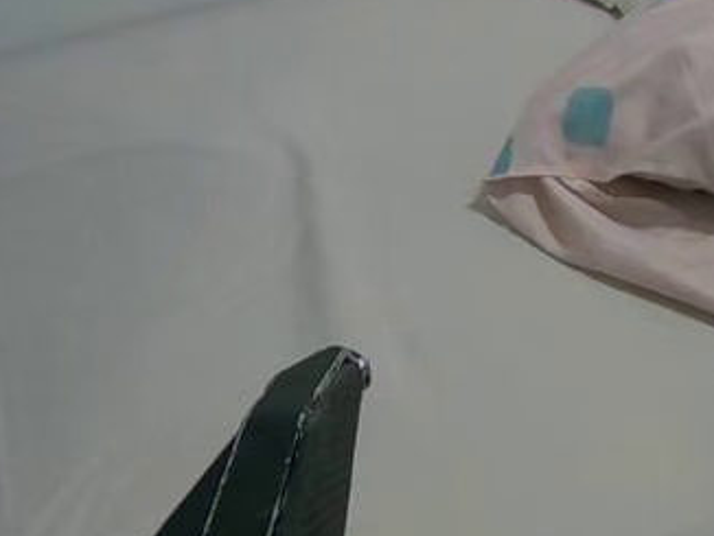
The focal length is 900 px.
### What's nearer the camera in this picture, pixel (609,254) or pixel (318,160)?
pixel (609,254)

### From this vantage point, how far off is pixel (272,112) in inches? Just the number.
31.9

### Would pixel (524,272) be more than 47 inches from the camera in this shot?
no

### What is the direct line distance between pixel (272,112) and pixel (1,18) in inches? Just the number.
13.9

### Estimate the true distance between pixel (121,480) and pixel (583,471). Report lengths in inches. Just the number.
10.5

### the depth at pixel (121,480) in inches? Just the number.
20.7

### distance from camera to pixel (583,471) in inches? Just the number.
18.5

